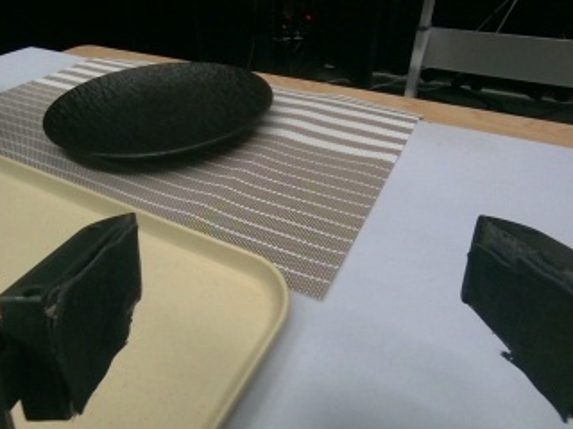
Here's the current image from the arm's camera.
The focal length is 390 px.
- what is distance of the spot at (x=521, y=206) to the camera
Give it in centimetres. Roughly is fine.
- 27 cm
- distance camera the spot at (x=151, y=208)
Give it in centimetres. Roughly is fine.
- 27 cm
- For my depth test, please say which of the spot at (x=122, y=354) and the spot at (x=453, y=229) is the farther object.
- the spot at (x=453, y=229)
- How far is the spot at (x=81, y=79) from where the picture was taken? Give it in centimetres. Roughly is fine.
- 47 cm
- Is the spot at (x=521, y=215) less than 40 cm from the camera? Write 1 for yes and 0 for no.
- 1
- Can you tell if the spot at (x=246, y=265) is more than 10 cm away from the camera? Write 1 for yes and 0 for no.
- 1
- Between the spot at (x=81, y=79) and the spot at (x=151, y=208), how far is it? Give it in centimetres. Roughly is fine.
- 30 cm
